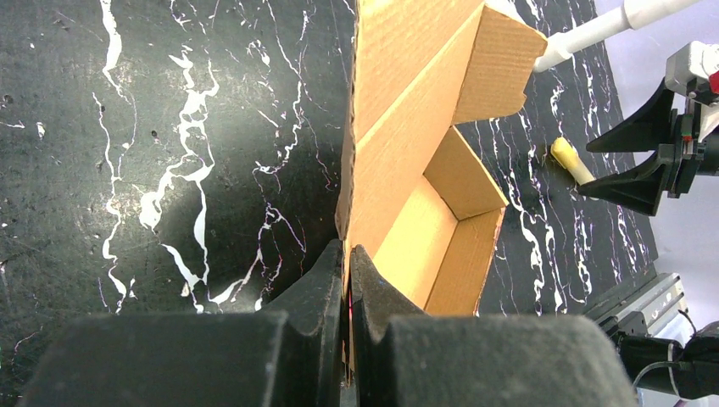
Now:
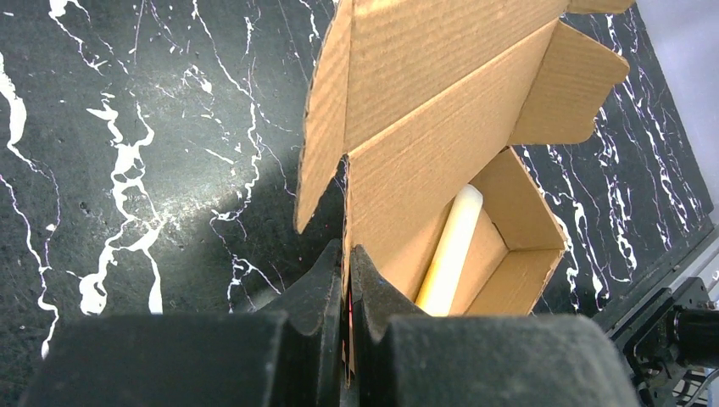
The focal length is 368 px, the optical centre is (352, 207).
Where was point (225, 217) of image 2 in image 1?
[266, 170]
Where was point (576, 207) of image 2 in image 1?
[547, 229]
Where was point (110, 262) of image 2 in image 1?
[168, 186]
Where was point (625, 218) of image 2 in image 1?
[586, 248]
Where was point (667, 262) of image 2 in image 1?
[616, 296]
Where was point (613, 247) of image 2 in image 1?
[574, 270]
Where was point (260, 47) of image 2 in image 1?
[312, 37]
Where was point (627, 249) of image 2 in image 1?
[585, 275]
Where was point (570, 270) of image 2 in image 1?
[537, 282]
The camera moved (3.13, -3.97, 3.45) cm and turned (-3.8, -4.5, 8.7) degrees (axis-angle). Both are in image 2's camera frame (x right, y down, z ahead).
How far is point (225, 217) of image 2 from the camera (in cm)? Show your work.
Same point in image 1: (266, 170)
Lens distortion: small
With the camera's turn undone = (266, 170) rotated by (3.8, 4.5, -8.7) degrees = (289, 157)
Shift in x = 289 - 225 = 64 px
Pixels from centre = 289 - 352 = -63 px
Depth = (focal length * move right - pixels from centre * move ahead) / shift = (368 * 3.13 - (-63) * 3.45) / 64 = (1151.84 - (-217.35)) / 64 = 1369.19 / 64 = 21.4 cm
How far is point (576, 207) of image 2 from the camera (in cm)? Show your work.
Same point in image 1: (547, 229)
Lens distortion: small
With the camera's turn undone = (547, 229) rotated by (3.8, 4.5, -8.7) degrees = (585, 172)
Shift in y = 172 - 207 = -35 px
Pixels from centre = 172 - 207 = -35 px
Depth = (focal length * move down - pixels from centre * move ahead) / shift = (368 * (-3.97) - (-35) * 3.45) / (-35) = (-1460.96 - (-120.75)) / (-35) = -1340.21 / (-35) = 38.3 cm
